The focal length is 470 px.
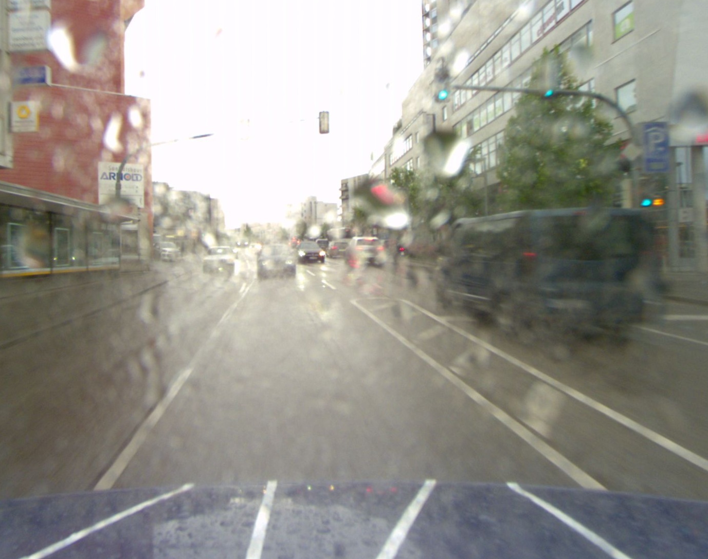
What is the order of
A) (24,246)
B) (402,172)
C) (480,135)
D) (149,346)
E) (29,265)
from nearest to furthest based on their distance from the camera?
(149,346), (24,246), (29,265), (480,135), (402,172)

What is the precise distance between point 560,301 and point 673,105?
78.6 ft

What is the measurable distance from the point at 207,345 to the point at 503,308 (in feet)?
15.4

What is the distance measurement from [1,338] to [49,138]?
24.5 m

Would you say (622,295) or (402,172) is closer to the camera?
(622,295)

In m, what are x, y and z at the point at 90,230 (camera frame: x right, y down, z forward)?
(-10.93, -1.99, 17.69)

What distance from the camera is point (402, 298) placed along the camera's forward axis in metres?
13.3

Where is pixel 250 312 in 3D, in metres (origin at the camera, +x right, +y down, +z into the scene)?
(-2.53, 0.76, 10.91)

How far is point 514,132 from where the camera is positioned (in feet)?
88.3

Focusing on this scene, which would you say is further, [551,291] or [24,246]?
[24,246]

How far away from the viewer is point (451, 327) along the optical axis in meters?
9.06

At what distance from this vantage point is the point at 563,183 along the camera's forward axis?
27572 millimetres

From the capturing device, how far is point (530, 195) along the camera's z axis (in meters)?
26.8

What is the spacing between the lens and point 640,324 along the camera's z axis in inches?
243

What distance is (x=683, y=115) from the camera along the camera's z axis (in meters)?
24.9

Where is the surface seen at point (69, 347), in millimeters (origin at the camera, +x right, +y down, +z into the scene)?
(-4893, 1170, 7387)

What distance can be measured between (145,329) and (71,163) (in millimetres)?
24299

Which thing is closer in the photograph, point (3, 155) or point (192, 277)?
point (3, 155)

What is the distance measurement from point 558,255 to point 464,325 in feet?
10.6

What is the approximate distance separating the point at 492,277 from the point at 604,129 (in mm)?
23547

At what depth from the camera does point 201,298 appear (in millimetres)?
13525

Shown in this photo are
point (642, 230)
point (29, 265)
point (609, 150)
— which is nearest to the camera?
point (642, 230)

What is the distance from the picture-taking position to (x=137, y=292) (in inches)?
580
